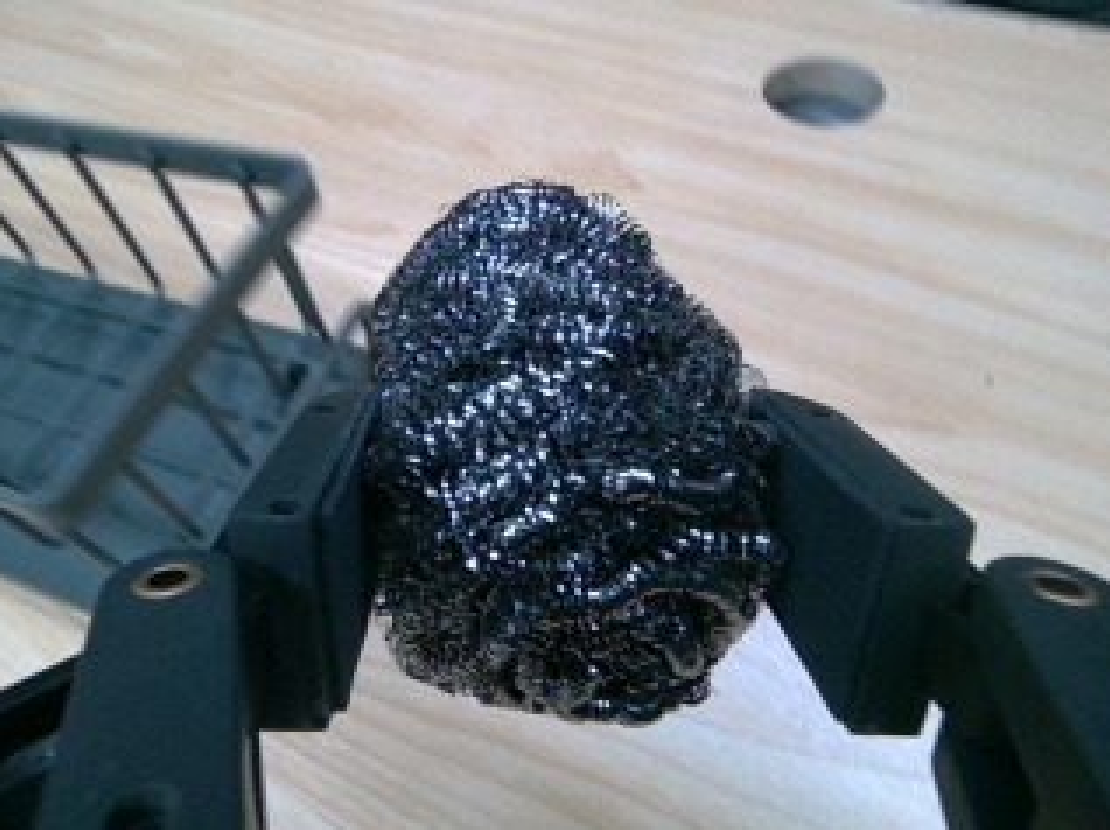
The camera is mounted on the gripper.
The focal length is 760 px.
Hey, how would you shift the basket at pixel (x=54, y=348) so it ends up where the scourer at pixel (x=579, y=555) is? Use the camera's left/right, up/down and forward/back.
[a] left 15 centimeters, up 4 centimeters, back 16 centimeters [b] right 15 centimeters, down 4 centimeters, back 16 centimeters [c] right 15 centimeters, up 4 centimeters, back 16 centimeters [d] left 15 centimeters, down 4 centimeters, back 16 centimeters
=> [b] right 15 centimeters, down 4 centimeters, back 16 centimeters
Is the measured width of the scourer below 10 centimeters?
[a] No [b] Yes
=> [b] Yes
